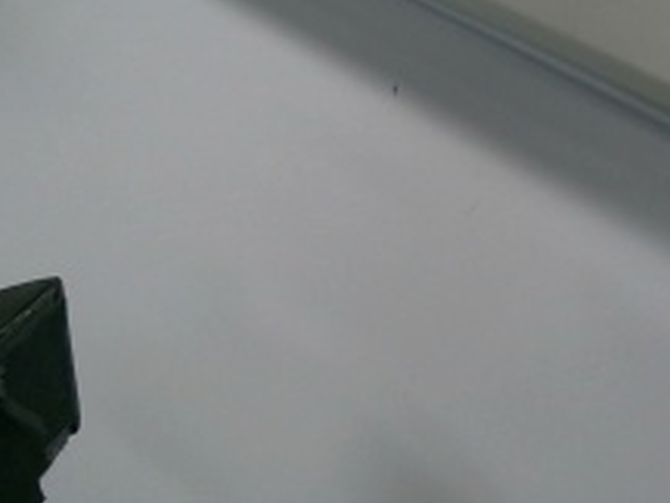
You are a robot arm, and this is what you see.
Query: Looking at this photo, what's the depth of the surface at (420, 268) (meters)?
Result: 0.19 meters
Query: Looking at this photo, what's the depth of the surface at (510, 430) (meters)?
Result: 0.16 meters
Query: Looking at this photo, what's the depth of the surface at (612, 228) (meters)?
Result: 0.20 meters
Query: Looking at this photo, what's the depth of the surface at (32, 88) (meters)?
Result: 0.24 meters
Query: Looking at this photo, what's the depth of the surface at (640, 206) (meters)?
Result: 0.20 meters
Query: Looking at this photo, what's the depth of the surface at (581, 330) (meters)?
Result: 0.18 meters
